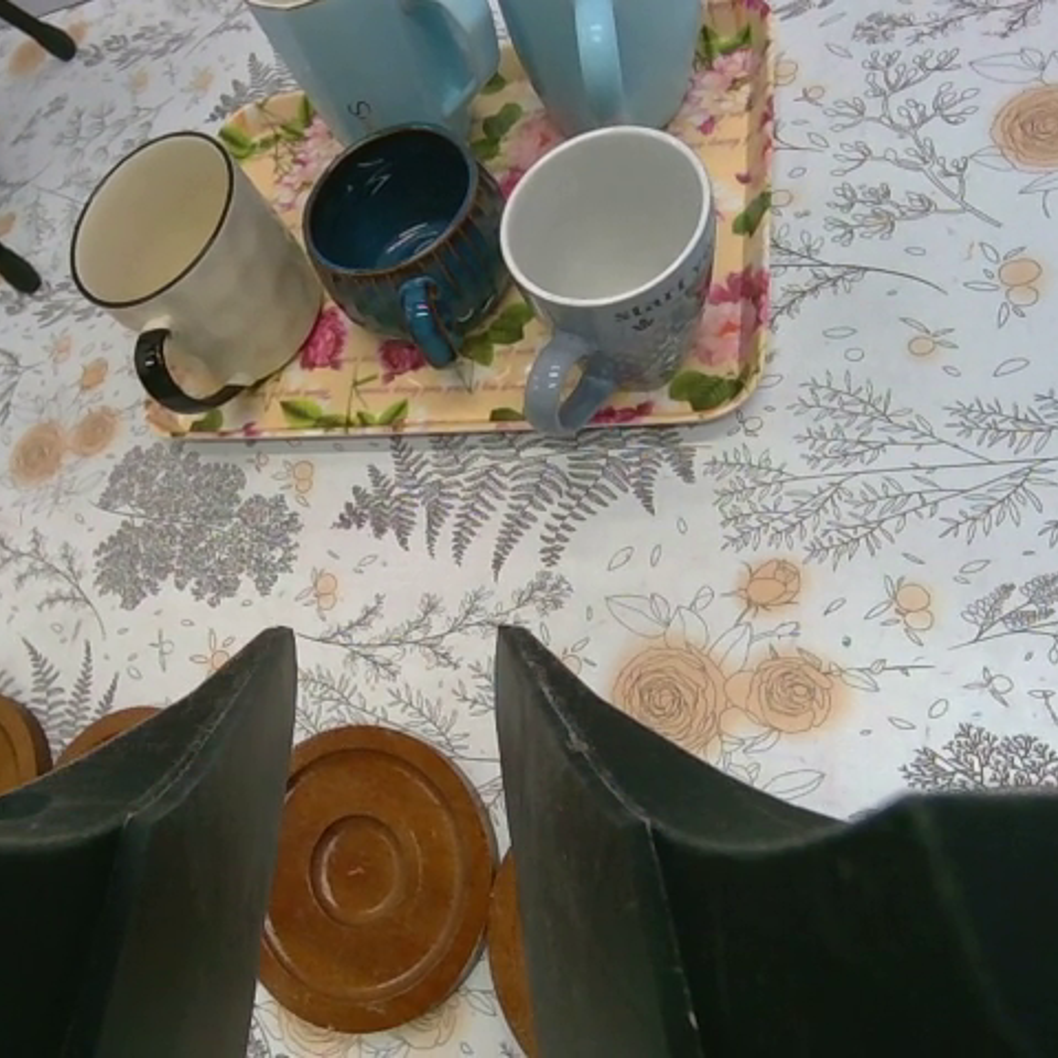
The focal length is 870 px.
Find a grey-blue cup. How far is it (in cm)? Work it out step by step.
Location: (609, 221)
Edge pixels: (594, 132), (631, 389)
Size in the image = √((631 − 594)² + (389 − 132)²) = 260 px
True size ≈ 9.4 cm
Distance = focal length × true size ÷ size in the image = 870 × 9.4 ÷ 260 = 31.5 cm
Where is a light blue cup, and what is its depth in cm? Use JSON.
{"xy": [380, 65], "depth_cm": 36.5}
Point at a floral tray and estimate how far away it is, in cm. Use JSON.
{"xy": [353, 384], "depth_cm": 41.2}
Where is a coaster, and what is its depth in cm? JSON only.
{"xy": [380, 904], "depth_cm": 32.4}
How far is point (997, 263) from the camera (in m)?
0.32
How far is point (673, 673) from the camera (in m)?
0.32
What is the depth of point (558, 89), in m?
0.36
